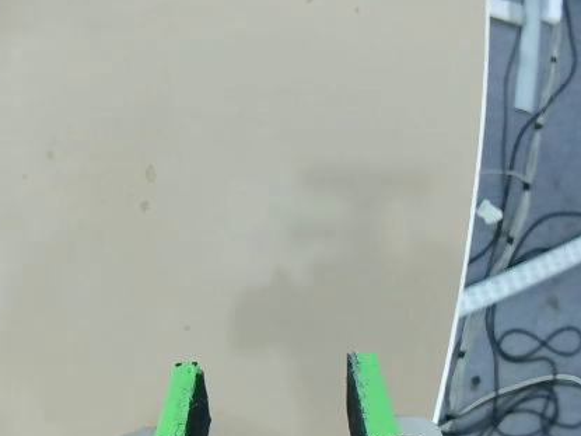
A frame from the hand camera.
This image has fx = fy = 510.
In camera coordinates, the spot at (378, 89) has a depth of 34 centimeters.
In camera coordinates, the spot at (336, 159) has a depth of 34 centimeters.
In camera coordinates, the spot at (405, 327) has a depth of 35 centimeters.
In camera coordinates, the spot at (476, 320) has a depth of 122 centimeters.
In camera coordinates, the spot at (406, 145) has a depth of 34 centimeters.
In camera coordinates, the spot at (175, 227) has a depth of 34 centimeters.
